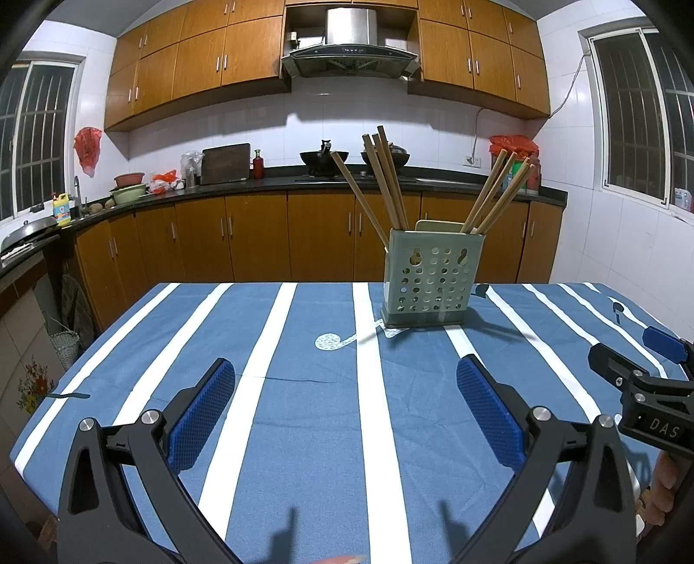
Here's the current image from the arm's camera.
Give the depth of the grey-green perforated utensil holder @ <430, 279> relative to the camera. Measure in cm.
35.7
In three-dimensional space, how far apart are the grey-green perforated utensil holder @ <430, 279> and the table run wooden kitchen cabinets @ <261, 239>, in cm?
134.2
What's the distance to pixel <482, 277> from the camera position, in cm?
166.3
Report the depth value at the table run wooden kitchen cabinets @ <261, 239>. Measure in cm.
152.1
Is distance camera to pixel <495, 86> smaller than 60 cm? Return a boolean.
False
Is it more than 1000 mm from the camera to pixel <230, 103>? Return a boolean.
True
